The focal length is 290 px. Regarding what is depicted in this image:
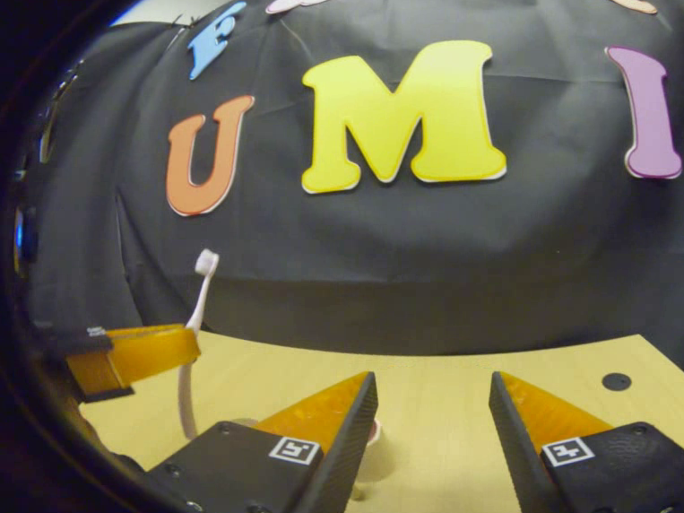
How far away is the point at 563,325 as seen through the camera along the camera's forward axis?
385mm

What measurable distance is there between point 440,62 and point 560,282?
0.49 metres

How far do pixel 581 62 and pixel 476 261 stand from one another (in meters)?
0.48

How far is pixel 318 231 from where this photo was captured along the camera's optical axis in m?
0.52

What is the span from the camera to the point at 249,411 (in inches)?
15.50

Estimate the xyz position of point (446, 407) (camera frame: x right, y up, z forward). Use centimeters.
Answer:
(13.5, -25.4, 34.8)

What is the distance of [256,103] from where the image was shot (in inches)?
22.14

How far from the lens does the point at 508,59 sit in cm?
32.9

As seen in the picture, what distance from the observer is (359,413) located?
107mm

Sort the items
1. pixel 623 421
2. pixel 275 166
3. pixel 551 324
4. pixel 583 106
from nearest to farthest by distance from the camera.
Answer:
pixel 623 421, pixel 583 106, pixel 551 324, pixel 275 166

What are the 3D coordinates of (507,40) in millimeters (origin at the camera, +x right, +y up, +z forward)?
(255, 462, 320)

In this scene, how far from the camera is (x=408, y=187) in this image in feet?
1.46

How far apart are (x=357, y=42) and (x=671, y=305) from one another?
0.92 metres

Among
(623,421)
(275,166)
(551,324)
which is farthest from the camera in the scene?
(275,166)

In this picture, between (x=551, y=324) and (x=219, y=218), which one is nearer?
(x=551, y=324)

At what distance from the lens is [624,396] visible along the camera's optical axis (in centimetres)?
21.5

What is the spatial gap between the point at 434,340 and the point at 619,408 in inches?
13.89

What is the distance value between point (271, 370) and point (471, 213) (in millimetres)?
486

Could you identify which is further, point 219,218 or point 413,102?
point 219,218

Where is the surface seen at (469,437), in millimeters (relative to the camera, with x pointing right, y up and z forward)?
(140, -270, 278)

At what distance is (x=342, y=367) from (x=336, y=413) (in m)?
0.43

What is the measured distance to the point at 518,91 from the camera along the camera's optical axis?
334 mm

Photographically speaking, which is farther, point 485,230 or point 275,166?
point 275,166
